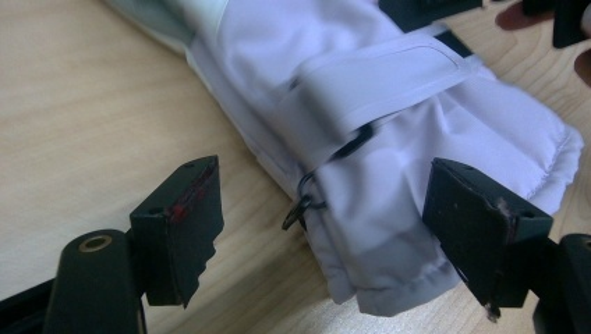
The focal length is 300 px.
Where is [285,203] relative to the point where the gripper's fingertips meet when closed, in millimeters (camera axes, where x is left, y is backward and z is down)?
(15, -29, 10)

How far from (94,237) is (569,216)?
0.242 m

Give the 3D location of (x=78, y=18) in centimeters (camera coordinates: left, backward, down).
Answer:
(11.7, -16.2, -8.0)

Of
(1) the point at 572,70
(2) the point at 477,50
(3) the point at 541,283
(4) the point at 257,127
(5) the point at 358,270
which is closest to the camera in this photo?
(3) the point at 541,283

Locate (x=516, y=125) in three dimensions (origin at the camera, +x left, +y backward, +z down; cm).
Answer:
(-7.4, -10.1, -1.4)

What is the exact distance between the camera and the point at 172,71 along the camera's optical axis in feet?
0.529

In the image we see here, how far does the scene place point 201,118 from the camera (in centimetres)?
15.2

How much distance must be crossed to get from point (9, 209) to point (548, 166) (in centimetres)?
19.2

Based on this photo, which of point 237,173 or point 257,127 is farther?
point 237,173

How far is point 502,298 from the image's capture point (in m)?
0.067

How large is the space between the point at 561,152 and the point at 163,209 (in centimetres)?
12.4

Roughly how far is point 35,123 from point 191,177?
102mm

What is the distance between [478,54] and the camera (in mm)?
240

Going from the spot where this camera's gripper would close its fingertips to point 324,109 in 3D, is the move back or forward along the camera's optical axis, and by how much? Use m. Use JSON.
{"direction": "back", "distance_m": 0.028}

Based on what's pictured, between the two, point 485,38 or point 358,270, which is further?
point 485,38

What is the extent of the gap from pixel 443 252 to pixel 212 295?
8.5 cm

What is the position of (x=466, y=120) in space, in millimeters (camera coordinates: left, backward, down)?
(-58, -103, -16)

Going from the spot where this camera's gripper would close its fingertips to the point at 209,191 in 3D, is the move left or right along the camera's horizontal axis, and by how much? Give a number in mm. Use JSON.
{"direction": "left", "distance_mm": 34}

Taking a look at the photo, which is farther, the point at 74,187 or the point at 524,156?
the point at 74,187

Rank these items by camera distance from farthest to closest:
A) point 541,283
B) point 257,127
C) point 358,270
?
1. point 257,127
2. point 358,270
3. point 541,283

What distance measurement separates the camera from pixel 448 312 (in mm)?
138

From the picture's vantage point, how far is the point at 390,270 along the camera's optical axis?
89mm

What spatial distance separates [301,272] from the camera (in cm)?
13.0

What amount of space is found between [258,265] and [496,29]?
287 millimetres

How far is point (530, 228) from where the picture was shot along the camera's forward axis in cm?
6.2

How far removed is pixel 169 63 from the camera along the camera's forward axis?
163 millimetres

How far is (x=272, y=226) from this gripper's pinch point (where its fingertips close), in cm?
3.6
